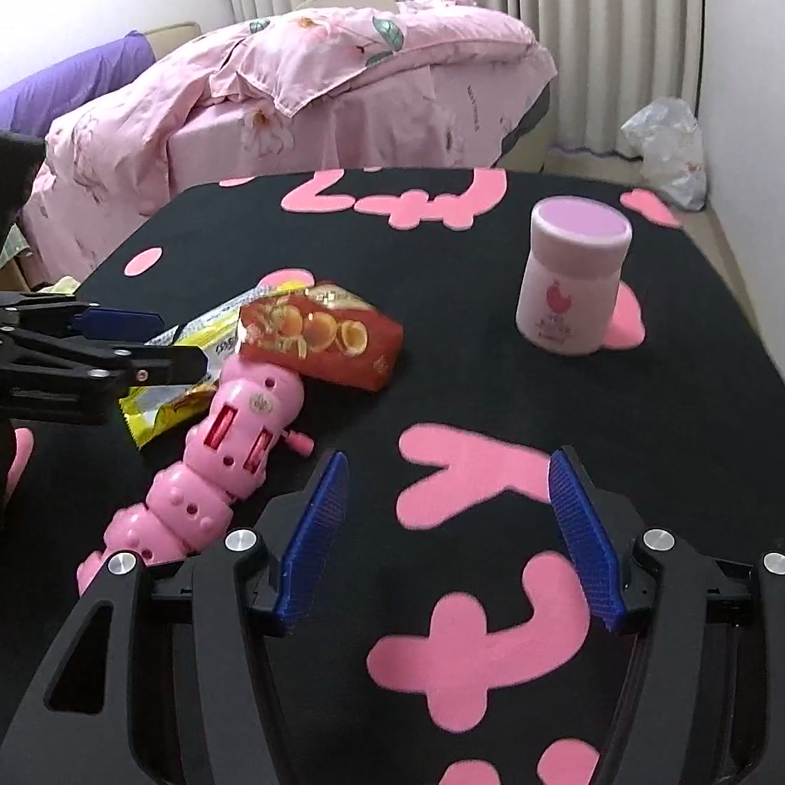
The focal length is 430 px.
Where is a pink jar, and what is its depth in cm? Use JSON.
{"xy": [579, 239], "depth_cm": 17.8}
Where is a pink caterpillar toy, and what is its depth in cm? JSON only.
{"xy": [187, 511], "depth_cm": 12.5}
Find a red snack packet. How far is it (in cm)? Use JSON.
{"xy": [325, 332], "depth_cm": 18.3}
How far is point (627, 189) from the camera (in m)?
0.396
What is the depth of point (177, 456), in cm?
16.5
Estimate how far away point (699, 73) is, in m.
1.460
